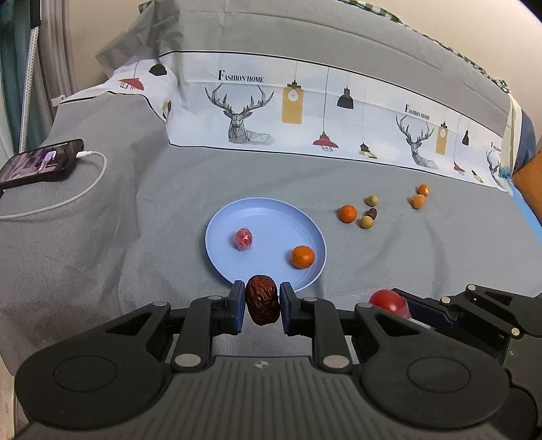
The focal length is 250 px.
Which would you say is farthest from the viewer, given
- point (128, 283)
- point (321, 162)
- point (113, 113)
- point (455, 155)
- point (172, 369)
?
point (455, 155)

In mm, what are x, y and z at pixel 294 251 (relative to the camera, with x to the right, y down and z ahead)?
(48, 41, 393)

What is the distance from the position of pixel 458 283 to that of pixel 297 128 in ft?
1.89

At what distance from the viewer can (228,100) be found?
2.064 feet

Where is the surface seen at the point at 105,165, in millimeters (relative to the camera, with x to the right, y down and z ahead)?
(-183, -69, 243)

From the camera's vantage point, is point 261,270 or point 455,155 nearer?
point 261,270

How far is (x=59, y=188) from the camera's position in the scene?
226 mm

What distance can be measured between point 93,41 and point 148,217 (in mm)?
816

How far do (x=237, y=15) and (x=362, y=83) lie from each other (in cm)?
41.9

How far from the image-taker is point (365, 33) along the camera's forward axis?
0.54 meters

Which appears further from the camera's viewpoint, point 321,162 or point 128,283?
point 321,162

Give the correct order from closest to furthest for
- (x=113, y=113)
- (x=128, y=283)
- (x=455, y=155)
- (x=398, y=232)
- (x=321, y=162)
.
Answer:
1. (x=128, y=283)
2. (x=113, y=113)
3. (x=398, y=232)
4. (x=321, y=162)
5. (x=455, y=155)

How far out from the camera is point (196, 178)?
0.50 meters

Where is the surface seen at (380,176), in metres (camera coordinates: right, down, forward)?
(0.317, -0.133, 0.623)

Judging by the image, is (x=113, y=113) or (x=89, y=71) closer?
(x=113, y=113)

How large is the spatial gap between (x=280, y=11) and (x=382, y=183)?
21.84 inches

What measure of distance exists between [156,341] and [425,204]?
699 millimetres

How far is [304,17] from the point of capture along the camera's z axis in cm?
51.4

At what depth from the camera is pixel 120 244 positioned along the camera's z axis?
327 millimetres

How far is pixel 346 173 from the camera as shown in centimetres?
60.6

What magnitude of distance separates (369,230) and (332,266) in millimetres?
140

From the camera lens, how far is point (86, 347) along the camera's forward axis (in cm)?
5.4

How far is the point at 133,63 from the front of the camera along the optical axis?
0.54m
